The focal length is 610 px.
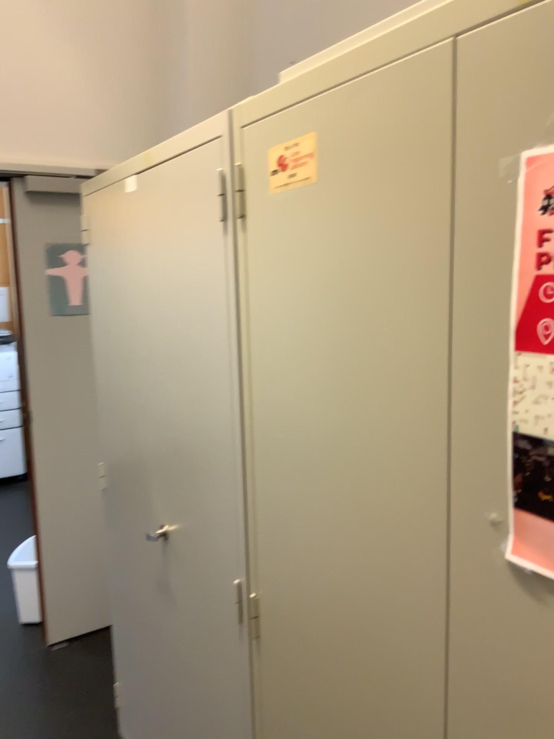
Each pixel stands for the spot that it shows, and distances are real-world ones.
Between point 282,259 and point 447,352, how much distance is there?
14.2 inches

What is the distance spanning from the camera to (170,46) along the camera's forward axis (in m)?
2.56

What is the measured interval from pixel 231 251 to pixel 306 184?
0.82 ft

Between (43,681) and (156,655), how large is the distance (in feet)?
3.44

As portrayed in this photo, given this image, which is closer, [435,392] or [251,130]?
[435,392]

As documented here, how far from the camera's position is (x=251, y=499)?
1.15 meters

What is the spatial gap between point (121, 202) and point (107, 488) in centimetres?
97

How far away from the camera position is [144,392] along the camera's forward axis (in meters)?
1.60

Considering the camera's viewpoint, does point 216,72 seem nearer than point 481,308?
No

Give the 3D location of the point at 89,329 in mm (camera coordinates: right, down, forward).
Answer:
(-638, -111, 2102)

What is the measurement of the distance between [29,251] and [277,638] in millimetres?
1934

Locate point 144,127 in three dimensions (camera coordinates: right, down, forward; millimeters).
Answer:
(-578, -1029, 2697)

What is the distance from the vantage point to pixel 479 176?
64 centimetres

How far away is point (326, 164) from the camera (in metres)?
0.86

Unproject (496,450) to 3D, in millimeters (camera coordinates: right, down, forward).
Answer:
(236, 95, 657)

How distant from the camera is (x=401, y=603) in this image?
82 centimetres

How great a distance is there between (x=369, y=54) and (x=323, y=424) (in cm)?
51

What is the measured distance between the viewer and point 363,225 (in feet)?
2.64

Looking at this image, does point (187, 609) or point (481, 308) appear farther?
point (187, 609)

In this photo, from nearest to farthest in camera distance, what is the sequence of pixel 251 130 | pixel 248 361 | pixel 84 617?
pixel 251 130
pixel 248 361
pixel 84 617

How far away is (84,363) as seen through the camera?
265 centimetres

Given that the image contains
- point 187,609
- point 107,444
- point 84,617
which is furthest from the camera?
point 84,617

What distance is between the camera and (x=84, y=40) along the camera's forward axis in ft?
8.24
